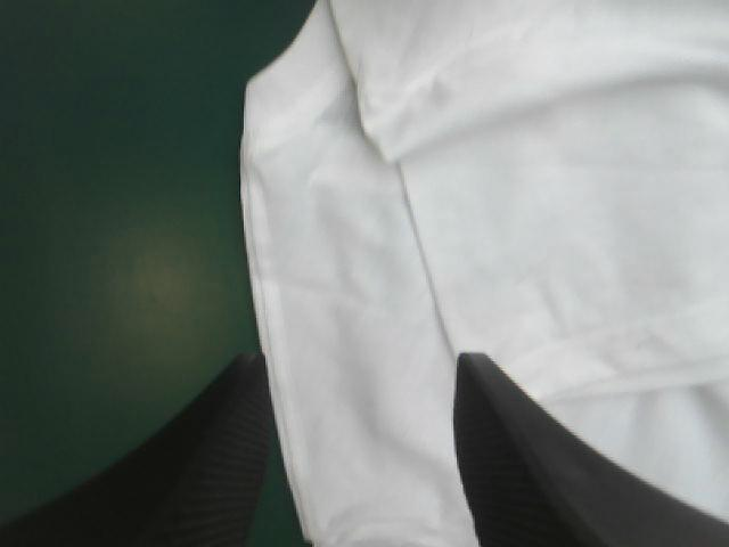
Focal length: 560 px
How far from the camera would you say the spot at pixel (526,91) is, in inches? 9.1 inches
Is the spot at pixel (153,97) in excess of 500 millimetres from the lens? nope
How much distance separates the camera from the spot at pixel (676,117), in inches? 9.0 inches
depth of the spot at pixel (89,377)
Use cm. 25.0 centimetres
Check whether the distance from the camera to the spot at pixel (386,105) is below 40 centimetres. yep
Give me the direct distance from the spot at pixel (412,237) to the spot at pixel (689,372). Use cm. 12.9 centimetres
